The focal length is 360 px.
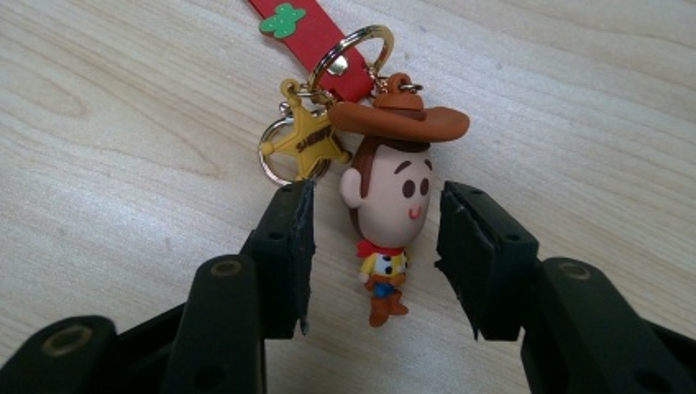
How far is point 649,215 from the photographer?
130 mm

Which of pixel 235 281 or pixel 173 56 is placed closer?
pixel 235 281

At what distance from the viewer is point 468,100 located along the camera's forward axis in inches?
4.90

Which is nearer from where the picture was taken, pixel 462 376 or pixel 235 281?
pixel 235 281

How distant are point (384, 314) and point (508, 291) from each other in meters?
0.035

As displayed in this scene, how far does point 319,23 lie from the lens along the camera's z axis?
4.51 inches

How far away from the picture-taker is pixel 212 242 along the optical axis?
0.121 metres

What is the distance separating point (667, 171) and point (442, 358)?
107mm

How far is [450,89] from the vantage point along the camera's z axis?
12.4cm

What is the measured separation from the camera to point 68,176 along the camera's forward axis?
11.8cm

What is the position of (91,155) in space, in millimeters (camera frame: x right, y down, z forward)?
(-85, -14, 118)

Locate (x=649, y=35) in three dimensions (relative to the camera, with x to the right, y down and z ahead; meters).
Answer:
(0.108, -0.058, 0.127)

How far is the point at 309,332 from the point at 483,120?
96 mm

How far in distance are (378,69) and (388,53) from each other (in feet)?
0.062

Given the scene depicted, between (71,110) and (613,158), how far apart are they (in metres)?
0.188

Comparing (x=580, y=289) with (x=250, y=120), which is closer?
(x=580, y=289)

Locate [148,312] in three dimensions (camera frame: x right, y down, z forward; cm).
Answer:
(-6.8, 3.9, 12.1)

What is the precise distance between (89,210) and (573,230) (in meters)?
0.169

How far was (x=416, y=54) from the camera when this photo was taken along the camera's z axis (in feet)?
0.403

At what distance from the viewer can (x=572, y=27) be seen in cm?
12.6

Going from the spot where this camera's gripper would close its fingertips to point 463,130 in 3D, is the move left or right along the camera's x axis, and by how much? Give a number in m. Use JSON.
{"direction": "right", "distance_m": 0.019}

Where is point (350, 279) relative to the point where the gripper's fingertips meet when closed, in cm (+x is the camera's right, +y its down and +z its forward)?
(-0.8, 2.2, 1.2)

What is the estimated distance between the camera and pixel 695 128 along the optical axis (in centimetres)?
13.0

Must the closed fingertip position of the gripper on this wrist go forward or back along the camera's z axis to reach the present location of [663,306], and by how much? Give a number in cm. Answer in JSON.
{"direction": "forward", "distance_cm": 1.9}

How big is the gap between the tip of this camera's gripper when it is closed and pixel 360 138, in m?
0.025
